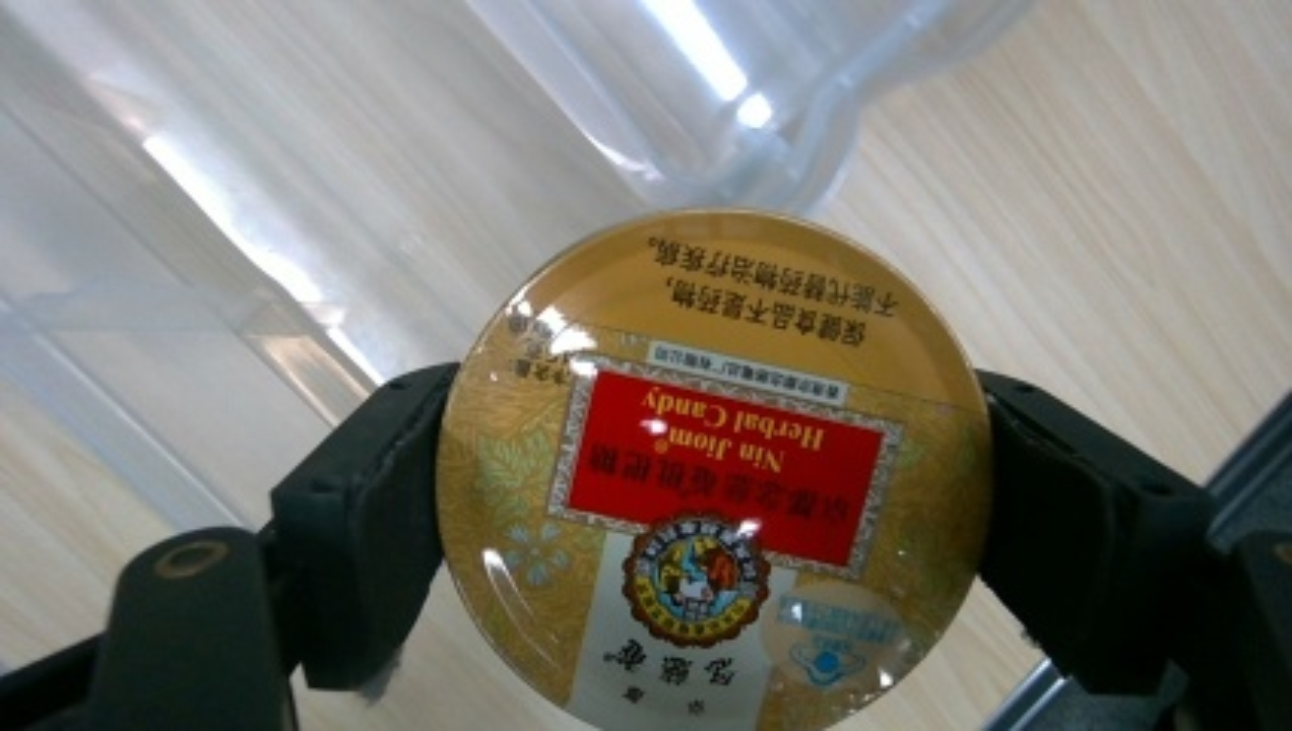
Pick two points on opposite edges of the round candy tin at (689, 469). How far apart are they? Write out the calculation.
Real span ≈ 6.0 cm
Opposite edges: (440, 469), (988, 469)
Span in the image = 988 - 440 = 548 px
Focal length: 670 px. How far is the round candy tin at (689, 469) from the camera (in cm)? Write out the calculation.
Depth = focal length · real span / span in the image = 670 · 6.0 / 548 = 7.3 cm
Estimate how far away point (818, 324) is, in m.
0.07
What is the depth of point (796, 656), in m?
0.07
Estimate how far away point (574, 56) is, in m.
0.25
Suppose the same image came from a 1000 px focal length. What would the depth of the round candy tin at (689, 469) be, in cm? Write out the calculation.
Depth = focal length · real span / span in the image = 1000 · 6.0 / 548 = 10.9 cm
